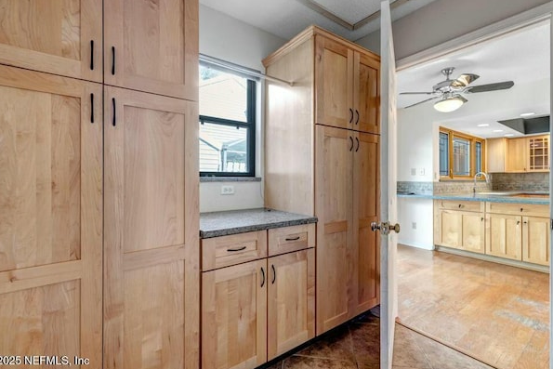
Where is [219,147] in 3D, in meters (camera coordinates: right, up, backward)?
(-0.48, 0.32, -2.25)

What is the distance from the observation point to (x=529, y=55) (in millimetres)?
2611

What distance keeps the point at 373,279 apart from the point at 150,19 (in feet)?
7.90

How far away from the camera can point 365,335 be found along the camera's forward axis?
2.07 meters

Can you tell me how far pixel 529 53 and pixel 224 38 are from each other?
301 centimetres

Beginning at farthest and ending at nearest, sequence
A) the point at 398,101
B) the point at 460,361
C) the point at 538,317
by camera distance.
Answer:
the point at 398,101, the point at 538,317, the point at 460,361

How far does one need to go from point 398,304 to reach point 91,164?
8.97 feet

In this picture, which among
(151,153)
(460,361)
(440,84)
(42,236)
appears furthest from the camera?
(440,84)

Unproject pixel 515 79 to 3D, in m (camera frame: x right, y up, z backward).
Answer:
(3.05, 1.34, -3.26)

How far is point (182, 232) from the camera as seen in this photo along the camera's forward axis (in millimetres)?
1378

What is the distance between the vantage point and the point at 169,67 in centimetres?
134

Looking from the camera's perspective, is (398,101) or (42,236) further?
(398,101)

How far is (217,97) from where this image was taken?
7.30ft

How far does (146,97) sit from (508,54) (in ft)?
11.1

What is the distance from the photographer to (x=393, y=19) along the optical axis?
2.18m

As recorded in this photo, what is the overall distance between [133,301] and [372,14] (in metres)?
2.58

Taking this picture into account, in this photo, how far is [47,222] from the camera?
3.54 ft

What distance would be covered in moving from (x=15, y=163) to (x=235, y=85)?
164 cm

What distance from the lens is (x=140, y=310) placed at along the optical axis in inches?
49.9

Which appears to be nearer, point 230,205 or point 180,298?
point 180,298

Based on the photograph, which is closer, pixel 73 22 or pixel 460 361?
pixel 73 22

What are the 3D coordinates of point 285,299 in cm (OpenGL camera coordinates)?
(6, -76, -175)

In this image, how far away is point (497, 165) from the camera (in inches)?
207
